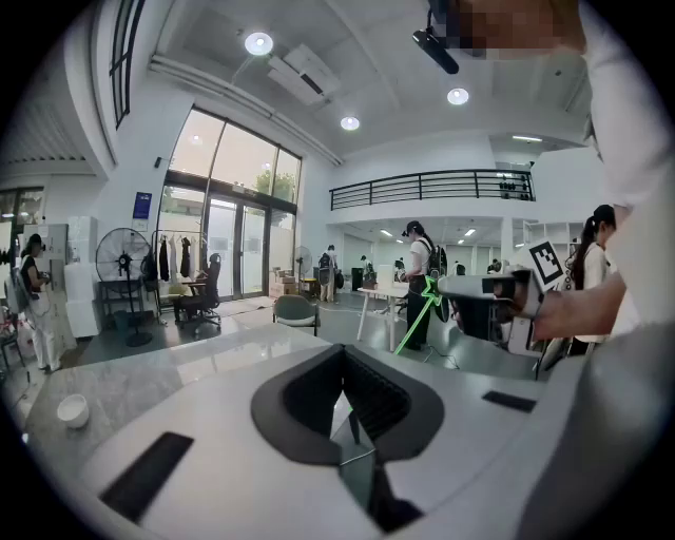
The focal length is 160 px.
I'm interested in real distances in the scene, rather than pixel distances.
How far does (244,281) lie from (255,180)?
2.72 meters

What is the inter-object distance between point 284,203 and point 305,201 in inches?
26.97

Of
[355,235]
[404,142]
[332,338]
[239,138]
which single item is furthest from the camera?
[355,235]

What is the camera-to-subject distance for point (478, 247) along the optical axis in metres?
5.55

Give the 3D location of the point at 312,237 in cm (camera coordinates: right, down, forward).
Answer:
(-91.9, -97.8, 524.3)

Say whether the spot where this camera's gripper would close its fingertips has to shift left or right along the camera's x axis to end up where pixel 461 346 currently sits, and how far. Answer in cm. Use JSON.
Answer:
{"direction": "right", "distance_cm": 184.8}

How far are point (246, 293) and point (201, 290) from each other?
1.82 m

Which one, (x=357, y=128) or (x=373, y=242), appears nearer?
(x=357, y=128)

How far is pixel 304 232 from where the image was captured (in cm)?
493.7

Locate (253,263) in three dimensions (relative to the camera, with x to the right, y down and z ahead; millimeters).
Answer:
(-2321, -100, 3963)

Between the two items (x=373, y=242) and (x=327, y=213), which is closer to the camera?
(x=327, y=213)

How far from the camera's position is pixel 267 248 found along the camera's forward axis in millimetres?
4224

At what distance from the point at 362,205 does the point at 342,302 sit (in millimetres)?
3215

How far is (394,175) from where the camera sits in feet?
14.57

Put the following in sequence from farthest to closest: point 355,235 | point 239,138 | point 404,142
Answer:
point 355,235 > point 404,142 > point 239,138

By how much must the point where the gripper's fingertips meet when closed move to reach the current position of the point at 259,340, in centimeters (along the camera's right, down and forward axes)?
(-40.8, 31.4, 59.5)

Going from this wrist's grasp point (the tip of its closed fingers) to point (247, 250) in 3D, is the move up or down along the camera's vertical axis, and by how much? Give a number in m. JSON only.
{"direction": "up", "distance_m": 0.481}

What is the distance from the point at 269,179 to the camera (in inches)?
160.22

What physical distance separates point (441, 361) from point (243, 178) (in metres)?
5.44

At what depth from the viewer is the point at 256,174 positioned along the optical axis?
3712 millimetres

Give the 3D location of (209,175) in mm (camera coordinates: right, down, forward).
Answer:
(-2930, -2051, 2671)

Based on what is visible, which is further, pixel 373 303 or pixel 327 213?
pixel 327 213

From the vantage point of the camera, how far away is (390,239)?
21.782 ft

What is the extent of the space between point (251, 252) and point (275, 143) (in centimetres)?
341.7

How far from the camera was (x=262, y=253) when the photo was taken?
4164 mm

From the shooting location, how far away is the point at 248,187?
11.731ft

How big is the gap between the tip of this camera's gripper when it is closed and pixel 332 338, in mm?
2458
